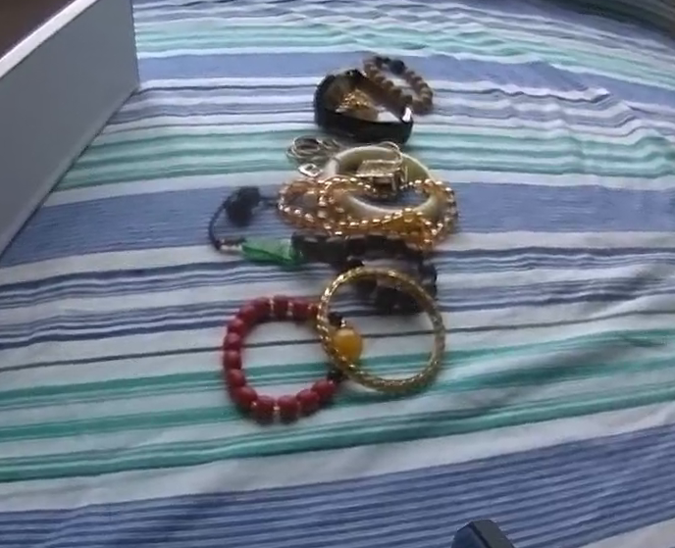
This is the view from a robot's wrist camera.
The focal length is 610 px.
how far away is the surface at 523,219 from the camera in this shot
Answer in a sentence.
Answer:
The distance between the lens and the surface at 523,219 is 15.8 in.
The surface at 335,531 and the surface at 124,173: which of them is farther from the lens? Answer in a sentence.
Answer:
Between the surface at 335,531 and the surface at 124,173, the one lying at greater depth is the surface at 124,173.
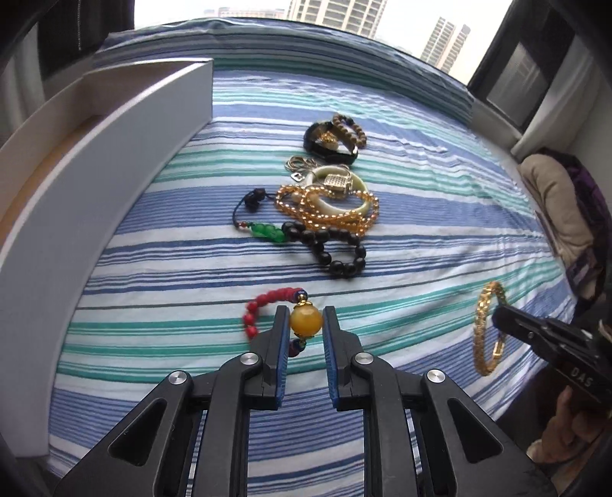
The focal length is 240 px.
how far away is the surface at 194,285 from the camera in this shot
Answer in a sentence.
Answer:
The distance between the lens and the surface at 194,285 is 7.0 in.
The surface at 316,370 and the surface at 441,182: which of them is farther from the lens? Answer in a sentence.
Answer:
Between the surface at 316,370 and the surface at 441,182, the one lying at greater depth is the surface at 441,182.
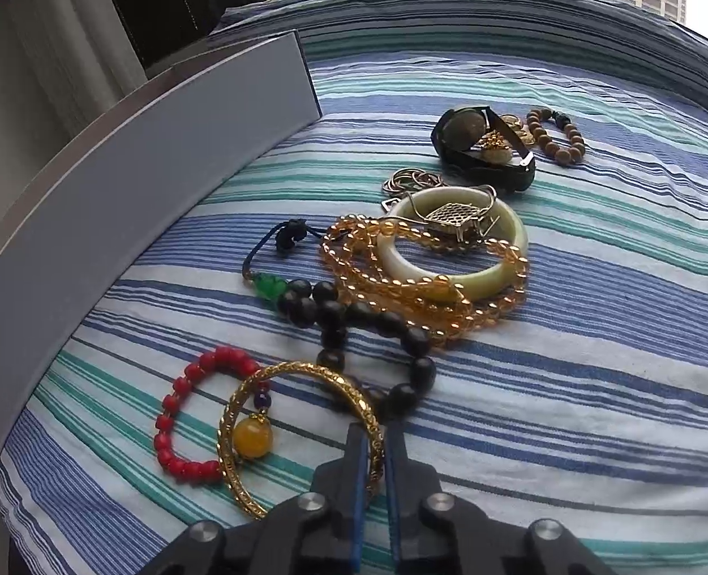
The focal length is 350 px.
how far away is the surface at 636,318 from the camera in this shot
Answer in a sentence.
Answer:
The distance between the lens and the surface at 636,318 is 5.1 in.
The surface at 366,147 and the surface at 661,234: which of them is farther from the lens? Answer in a sentence.
Answer:
Between the surface at 366,147 and the surface at 661,234, the one lying at greater depth is the surface at 366,147.
